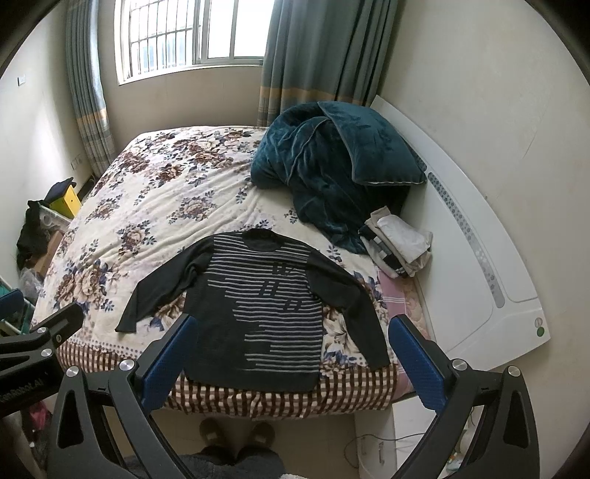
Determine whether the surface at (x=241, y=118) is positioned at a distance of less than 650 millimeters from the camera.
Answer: Nope.
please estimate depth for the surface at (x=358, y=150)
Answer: 85.3 centimeters.
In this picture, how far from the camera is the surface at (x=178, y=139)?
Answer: 123.6 centimeters.
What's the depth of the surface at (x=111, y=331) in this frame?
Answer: 55.9 centimeters.
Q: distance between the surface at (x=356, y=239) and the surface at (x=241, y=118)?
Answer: 145.7 centimeters.
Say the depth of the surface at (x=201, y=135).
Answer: 126.8 centimeters.
